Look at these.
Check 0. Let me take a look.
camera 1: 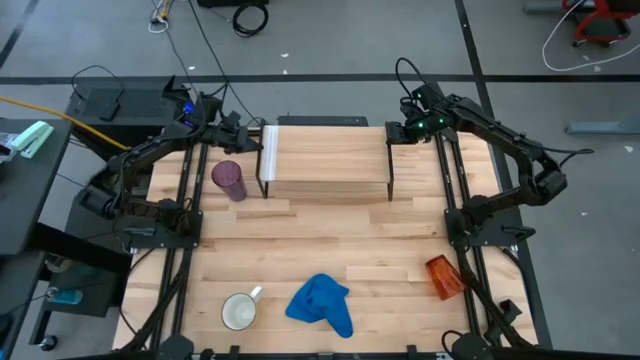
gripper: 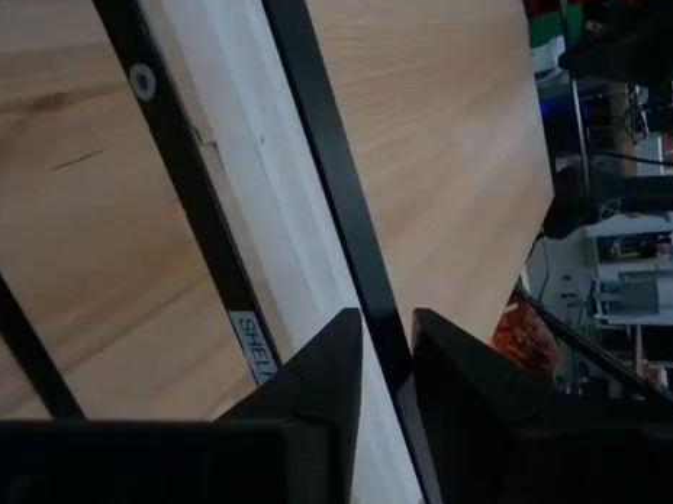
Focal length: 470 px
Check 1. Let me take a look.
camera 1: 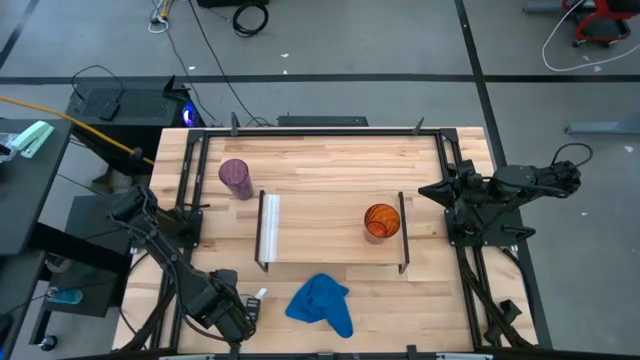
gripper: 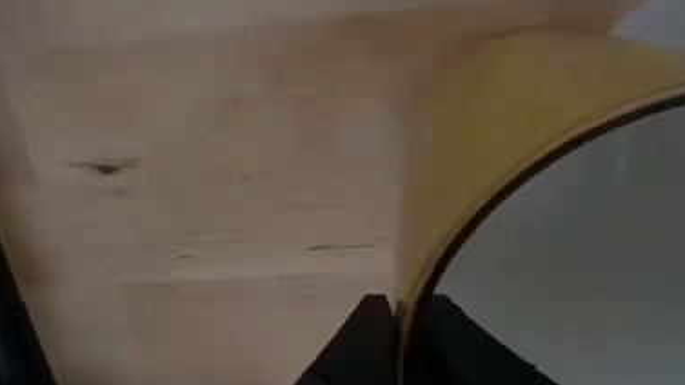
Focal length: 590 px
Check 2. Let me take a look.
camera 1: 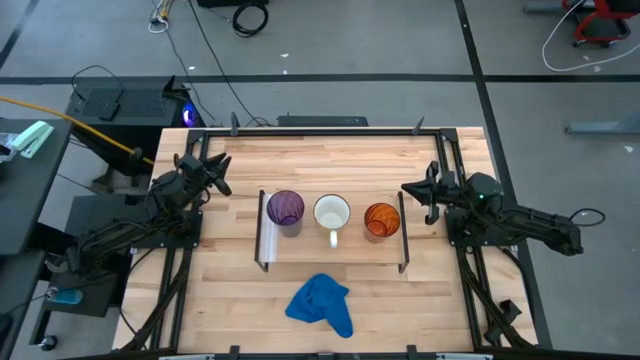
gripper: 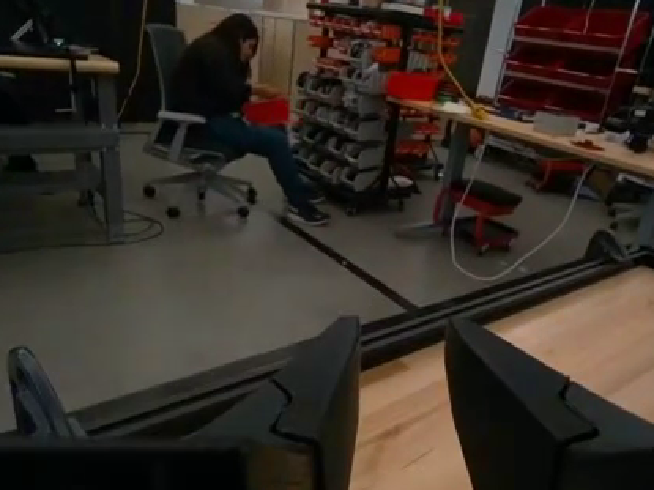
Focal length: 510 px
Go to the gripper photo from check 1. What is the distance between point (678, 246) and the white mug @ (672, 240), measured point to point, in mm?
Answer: 2 mm
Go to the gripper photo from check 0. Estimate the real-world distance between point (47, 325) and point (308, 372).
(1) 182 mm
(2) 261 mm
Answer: (1)
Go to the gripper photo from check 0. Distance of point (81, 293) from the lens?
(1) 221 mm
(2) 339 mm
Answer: (1)
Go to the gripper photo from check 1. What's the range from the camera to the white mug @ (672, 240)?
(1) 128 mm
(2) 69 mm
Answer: (1)
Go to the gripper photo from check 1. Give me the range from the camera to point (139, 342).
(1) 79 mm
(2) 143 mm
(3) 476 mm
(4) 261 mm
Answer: (4)
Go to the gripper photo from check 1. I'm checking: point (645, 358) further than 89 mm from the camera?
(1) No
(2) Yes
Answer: (2)
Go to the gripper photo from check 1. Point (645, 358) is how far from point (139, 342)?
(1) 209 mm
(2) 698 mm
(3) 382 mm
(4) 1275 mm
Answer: (1)
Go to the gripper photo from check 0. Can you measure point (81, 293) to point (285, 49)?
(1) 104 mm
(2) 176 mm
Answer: (2)
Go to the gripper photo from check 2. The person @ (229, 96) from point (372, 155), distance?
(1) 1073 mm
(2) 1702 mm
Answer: (1)
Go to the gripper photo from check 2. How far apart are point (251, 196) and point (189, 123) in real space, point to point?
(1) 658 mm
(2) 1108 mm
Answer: (1)
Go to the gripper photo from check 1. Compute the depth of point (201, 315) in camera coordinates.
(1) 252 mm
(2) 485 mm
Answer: (1)
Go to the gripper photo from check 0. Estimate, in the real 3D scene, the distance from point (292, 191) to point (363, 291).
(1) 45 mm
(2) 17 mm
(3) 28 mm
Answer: (3)
